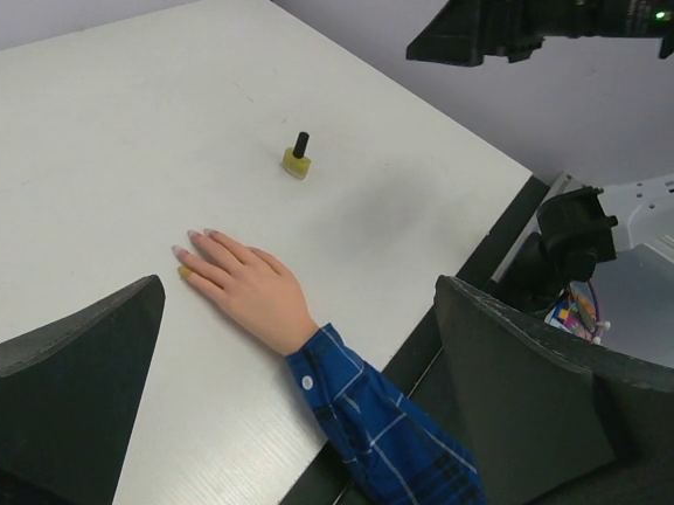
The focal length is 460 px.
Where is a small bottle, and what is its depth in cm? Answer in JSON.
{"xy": [296, 163], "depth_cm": 63.0}
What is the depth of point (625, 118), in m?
0.711
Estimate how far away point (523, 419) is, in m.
0.089
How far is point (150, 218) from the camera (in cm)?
54.3
